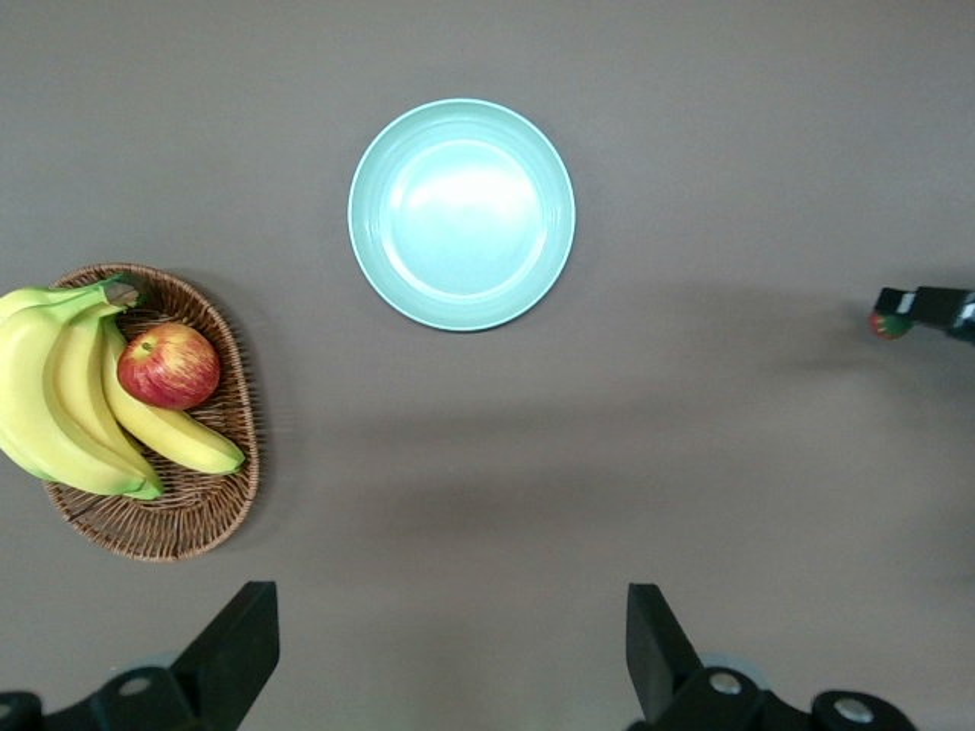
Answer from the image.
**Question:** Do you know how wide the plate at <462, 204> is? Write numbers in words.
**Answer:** twenty centimetres

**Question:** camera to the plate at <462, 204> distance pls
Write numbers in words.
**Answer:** fifty-three centimetres

